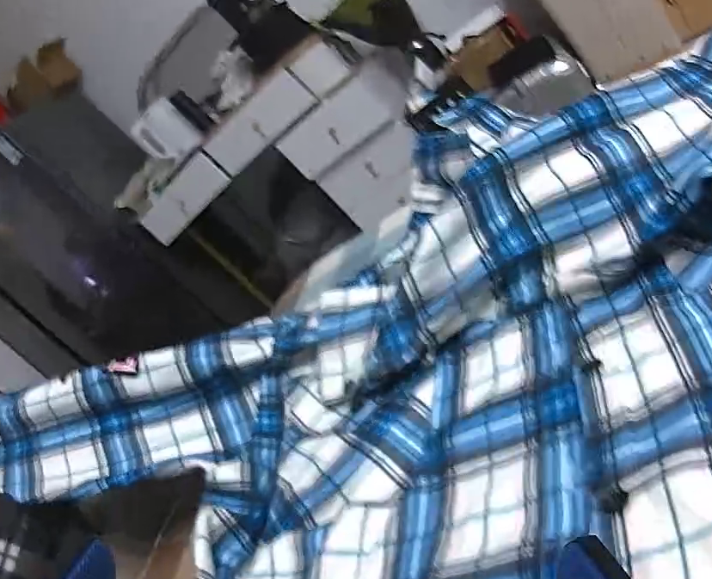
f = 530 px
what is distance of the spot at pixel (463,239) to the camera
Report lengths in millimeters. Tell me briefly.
Along the camera's viewing axis, the spot at pixel (463,239) is 346 mm out.

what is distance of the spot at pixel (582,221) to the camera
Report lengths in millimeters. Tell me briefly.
Along the camera's viewing axis, the spot at pixel (582,221) is 319 mm out.

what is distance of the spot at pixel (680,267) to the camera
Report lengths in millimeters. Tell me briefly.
Along the camera's viewing axis, the spot at pixel (680,267) is 246 mm out.

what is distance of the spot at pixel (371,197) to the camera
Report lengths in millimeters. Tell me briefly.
Along the camera's viewing axis, the spot at pixel (371,197) is 1612 mm out.

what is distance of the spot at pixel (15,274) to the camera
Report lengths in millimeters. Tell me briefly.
Along the camera's viewing axis, the spot at pixel (15,274) is 2020 mm out.

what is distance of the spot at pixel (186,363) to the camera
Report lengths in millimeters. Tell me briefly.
Along the camera's viewing axis, the spot at pixel (186,363) is 406 mm out.

